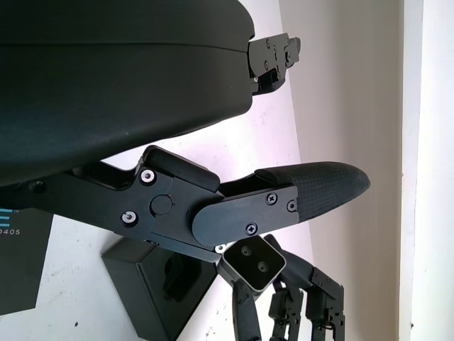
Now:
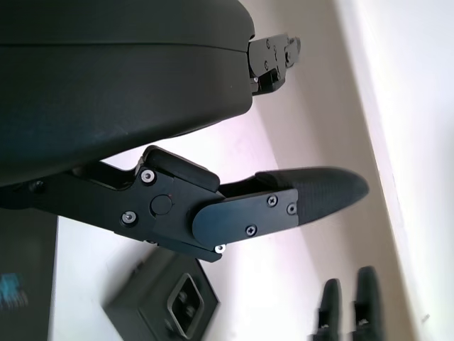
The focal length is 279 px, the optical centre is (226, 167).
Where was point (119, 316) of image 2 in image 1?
[116, 267]
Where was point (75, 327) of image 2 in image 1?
[69, 269]
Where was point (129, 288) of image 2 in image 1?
[131, 241]
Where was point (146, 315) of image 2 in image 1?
[145, 272]
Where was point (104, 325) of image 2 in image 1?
[99, 273]
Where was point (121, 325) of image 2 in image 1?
[117, 277]
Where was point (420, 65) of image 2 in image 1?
out of view
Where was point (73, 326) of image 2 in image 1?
[67, 268]
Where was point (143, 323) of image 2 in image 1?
[141, 280]
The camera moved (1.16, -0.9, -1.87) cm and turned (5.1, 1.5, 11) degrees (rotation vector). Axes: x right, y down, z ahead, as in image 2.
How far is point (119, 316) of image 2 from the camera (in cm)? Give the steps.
Same point in image 1: (116, 267)
Lens distortion: small
Corrected for the turn = (116, 267) rotated by (-5.1, -1.5, -11) degrees = (128, 318)
Shift in x = 128 - 119 = 9 px, too small to triangulate
Depth ≈ 15.9 cm
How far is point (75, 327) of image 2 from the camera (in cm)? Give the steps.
Same point in image 1: (69, 269)
Lens distortion: small
Corrected for the turn = (69, 269) rotated by (-5.1, -1.5, -11) degrees = (78, 331)
Shift in y = 331 - 327 = 4 px, too small to triangulate
Depth ≈ 15.2 cm
